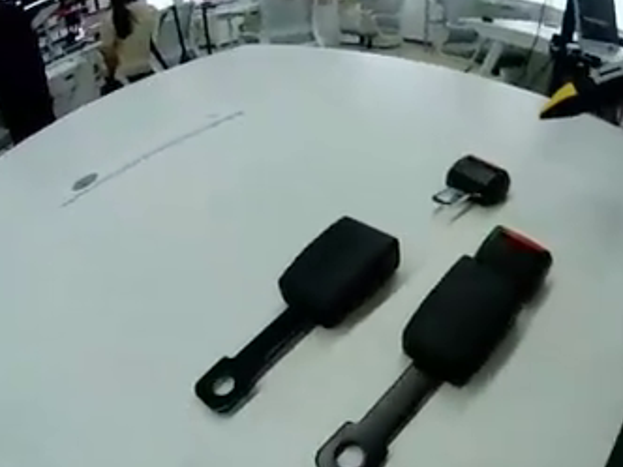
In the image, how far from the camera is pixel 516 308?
0.219m

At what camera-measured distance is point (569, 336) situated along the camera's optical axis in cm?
21.6

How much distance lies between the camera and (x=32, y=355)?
0.240m

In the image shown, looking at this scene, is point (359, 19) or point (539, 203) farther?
point (359, 19)

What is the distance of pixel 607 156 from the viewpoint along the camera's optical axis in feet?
1.392

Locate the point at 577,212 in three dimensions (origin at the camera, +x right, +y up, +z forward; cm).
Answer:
(25.2, 3.1, 32.2)

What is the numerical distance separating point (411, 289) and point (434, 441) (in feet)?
0.354

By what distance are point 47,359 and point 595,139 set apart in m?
0.690

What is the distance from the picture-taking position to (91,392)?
8.39 inches

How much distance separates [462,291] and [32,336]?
1.044 feet

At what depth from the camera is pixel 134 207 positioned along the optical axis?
376mm

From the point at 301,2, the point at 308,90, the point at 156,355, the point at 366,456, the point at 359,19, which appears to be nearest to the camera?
the point at 366,456

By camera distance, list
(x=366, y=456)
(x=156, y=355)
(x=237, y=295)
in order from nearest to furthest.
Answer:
(x=366, y=456)
(x=156, y=355)
(x=237, y=295)

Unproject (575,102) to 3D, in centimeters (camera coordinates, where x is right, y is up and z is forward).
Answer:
(23.3, 13.4, 29.4)

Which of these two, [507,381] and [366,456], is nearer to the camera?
[366,456]

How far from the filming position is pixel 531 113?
1.726ft

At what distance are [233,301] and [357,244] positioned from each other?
3.60 inches

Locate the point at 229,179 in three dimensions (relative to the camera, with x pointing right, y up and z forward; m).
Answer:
(-0.082, 0.056, 0.393)

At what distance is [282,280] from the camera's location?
0.814ft

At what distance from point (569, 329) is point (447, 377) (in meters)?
0.103

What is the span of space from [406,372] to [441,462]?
0.056m

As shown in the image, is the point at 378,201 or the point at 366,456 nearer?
the point at 366,456

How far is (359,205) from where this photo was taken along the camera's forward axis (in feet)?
1.110
